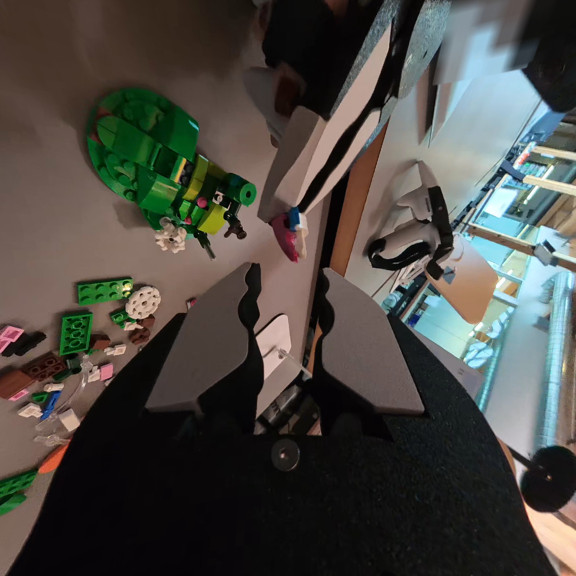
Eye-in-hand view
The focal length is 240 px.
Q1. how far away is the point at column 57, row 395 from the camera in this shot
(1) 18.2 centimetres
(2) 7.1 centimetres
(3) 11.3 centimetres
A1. 1

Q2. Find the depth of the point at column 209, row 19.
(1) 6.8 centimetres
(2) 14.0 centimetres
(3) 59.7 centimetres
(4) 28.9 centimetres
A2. 2

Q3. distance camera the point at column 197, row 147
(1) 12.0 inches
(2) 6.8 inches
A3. 2

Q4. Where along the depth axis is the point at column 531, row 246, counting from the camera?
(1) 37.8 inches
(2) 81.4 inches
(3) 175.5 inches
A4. 3

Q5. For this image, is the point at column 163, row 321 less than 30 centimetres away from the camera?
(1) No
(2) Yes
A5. 2

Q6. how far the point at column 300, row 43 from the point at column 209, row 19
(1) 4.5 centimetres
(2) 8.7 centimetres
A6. 2

